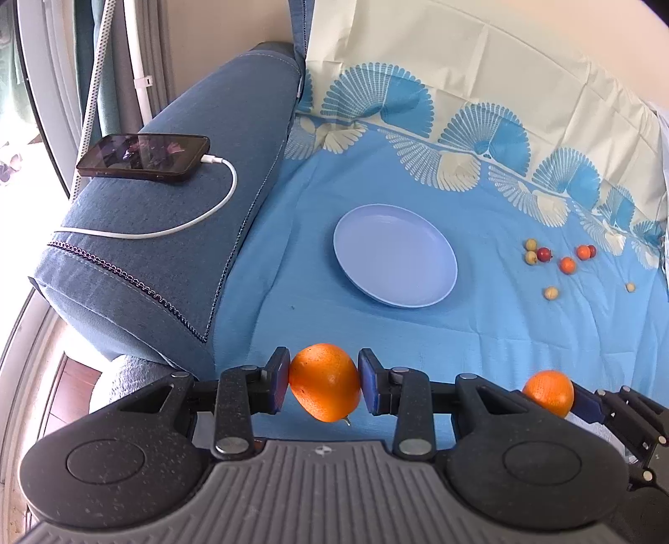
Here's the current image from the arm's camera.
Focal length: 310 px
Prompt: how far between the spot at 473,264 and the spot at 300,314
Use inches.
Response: About 11.9 in

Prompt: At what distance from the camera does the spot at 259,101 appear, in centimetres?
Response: About 44.1 cm

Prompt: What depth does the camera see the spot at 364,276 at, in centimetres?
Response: About 42.0 cm

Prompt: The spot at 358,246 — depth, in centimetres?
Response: About 44.8 cm

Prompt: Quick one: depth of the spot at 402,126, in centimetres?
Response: About 62.2 cm

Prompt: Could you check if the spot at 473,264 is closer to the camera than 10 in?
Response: No

